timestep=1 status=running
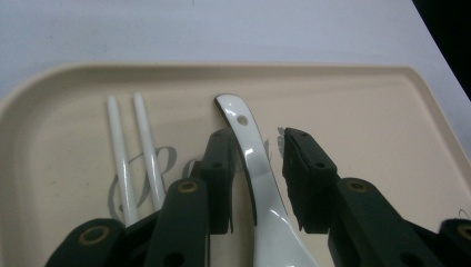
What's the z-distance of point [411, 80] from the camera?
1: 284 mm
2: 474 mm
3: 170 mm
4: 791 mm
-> 1
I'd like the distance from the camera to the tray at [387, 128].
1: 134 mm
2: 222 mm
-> 2
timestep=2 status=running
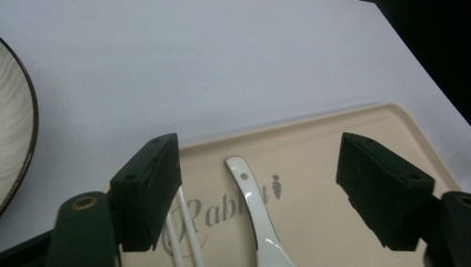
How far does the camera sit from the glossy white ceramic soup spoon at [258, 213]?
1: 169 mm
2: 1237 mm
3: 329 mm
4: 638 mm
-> 1
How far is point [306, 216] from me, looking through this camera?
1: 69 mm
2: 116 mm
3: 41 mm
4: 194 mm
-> 4
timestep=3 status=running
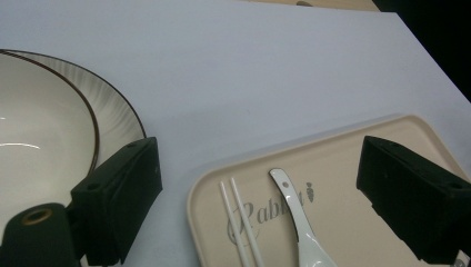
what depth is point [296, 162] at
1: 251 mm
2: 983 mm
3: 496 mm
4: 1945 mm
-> 1
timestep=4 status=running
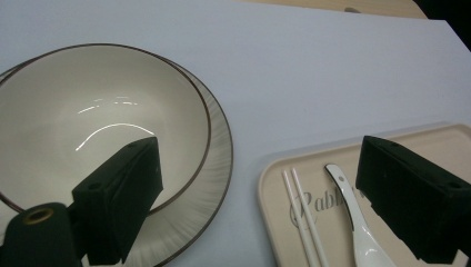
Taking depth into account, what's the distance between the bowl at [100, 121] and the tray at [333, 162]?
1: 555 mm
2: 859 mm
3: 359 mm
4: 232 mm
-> 4
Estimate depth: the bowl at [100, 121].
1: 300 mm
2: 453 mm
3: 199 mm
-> 3
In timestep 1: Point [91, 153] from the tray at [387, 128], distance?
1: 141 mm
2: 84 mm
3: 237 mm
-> 3
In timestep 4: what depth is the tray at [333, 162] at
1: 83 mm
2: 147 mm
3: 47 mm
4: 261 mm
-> 4
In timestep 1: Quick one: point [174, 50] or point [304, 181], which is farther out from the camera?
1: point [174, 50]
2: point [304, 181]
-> 1
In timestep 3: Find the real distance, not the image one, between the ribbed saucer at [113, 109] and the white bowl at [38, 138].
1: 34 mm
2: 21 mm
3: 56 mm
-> 3
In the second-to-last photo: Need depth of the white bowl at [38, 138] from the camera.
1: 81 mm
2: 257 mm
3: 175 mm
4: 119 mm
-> 3
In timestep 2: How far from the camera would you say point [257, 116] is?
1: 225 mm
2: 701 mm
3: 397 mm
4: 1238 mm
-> 1
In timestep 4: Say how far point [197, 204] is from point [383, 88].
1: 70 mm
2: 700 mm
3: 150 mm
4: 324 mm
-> 4
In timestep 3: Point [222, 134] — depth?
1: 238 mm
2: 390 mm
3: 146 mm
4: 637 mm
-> 1
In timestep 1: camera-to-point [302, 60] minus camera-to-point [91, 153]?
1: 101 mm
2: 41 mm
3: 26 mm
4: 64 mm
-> 1
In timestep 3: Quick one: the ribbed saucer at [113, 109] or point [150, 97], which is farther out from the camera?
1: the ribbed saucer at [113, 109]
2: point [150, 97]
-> 2
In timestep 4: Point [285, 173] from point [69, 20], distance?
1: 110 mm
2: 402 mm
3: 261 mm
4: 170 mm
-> 3
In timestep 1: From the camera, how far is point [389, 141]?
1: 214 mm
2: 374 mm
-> 1
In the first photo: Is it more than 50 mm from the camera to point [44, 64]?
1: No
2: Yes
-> 2
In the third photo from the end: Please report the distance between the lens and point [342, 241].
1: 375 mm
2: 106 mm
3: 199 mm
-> 3
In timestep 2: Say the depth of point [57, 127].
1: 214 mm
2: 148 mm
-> 2
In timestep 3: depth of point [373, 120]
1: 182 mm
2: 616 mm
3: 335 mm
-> 3
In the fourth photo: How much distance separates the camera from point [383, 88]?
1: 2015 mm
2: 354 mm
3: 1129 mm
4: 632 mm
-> 2
